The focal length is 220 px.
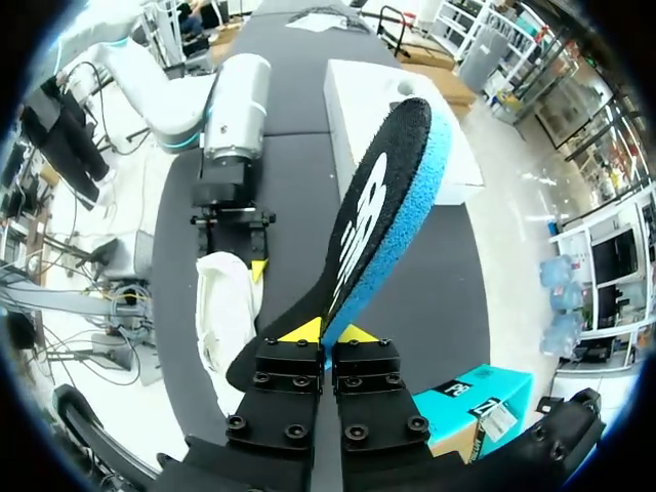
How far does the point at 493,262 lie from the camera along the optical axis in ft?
4.31

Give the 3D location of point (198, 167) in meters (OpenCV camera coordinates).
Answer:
(-0.289, -0.163, 0.394)

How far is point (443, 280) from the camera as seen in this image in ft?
1.28

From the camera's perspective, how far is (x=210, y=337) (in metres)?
0.24

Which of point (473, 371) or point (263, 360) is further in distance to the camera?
point (473, 371)

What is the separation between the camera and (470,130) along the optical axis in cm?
171.5

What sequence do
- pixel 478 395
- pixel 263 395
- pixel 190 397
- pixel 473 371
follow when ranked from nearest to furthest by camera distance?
pixel 263 395
pixel 478 395
pixel 190 397
pixel 473 371

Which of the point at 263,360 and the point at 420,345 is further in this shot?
the point at 420,345

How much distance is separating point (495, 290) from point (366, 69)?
1.64 m

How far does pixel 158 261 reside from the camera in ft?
1.09

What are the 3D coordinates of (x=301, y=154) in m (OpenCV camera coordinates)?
(-0.059, -0.183, 0.427)

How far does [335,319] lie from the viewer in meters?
0.08

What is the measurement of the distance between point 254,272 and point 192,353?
0.683ft

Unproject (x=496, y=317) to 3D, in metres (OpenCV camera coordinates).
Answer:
(1.249, 0.567, 1.198)

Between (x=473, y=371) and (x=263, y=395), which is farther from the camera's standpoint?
(x=473, y=371)

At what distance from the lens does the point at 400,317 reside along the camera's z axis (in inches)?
14.29

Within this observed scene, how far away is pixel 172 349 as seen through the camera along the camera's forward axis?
0.29 m

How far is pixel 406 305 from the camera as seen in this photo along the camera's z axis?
37.0cm

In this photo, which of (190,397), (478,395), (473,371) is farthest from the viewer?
(473,371)

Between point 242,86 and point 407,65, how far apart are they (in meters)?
1.77

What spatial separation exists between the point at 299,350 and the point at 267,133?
1.554ft

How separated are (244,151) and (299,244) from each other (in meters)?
0.18

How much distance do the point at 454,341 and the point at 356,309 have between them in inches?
16.59
